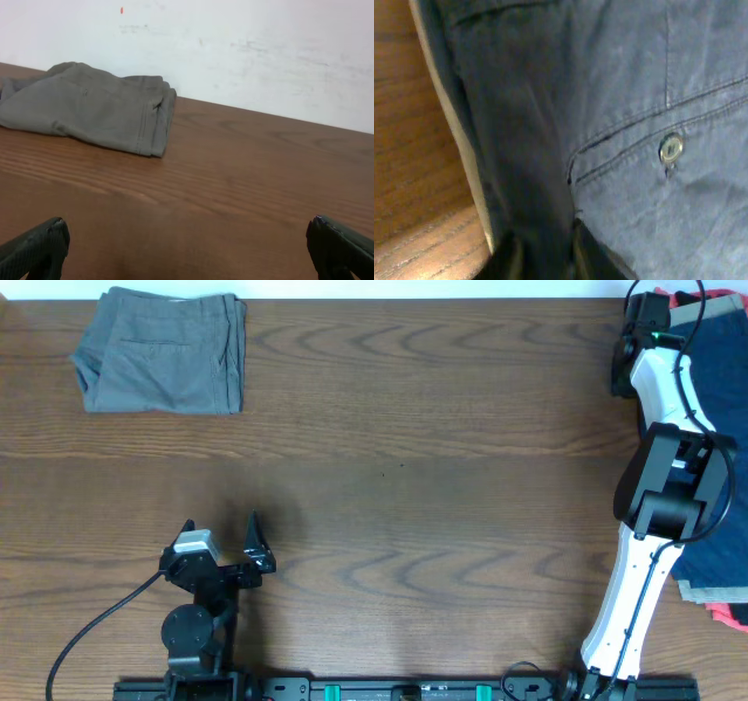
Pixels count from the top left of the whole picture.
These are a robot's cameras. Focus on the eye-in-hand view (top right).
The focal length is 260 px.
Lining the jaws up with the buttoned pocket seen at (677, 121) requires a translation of 6.8 cm to the right and 2.5 cm up.
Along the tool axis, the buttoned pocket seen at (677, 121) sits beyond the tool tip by 5.8 cm.
